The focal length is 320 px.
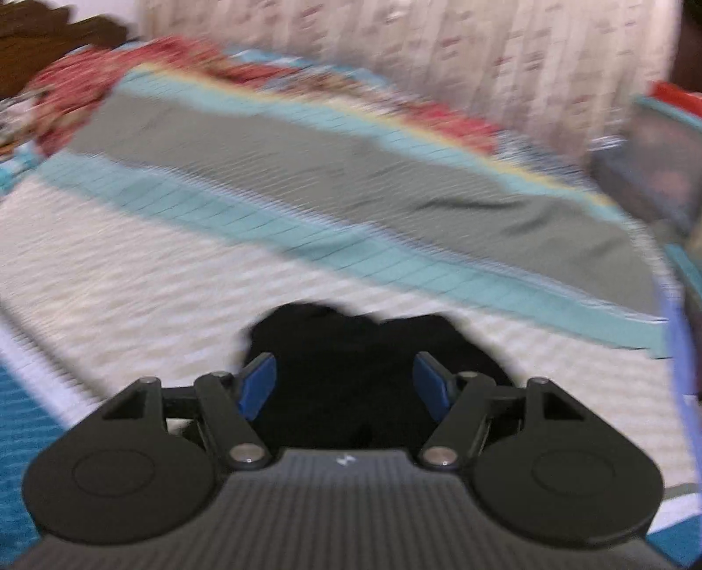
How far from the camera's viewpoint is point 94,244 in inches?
14.10

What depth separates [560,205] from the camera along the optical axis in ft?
1.807

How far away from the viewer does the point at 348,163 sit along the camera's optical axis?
568mm

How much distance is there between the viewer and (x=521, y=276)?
48.2 centimetres

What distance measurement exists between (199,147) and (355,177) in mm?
310

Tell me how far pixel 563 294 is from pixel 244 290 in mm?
497

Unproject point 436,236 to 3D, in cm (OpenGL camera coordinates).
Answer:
(14.5, 7.0, -50.6)

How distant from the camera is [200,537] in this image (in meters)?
0.033

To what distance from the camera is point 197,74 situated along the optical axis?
700 mm

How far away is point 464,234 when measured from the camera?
1.682ft

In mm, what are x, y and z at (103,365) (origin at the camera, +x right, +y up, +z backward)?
(-231, -82, -246)

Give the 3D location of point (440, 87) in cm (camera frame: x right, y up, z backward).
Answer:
(36.6, 73.2, -106.4)

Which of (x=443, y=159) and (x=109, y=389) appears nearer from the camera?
(x=109, y=389)

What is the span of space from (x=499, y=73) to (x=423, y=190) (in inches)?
33.37

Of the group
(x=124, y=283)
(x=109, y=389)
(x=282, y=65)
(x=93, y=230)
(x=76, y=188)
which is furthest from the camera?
(x=282, y=65)

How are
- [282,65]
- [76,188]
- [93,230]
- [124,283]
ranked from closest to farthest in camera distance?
[124,283]
[93,230]
[76,188]
[282,65]

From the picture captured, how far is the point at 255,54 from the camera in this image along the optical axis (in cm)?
103.0

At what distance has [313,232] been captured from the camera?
1.545 ft

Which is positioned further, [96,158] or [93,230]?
[96,158]

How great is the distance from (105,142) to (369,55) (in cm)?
97.1

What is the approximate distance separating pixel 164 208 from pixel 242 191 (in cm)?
13.1

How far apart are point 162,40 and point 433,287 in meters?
1.236

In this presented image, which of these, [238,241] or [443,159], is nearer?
[238,241]
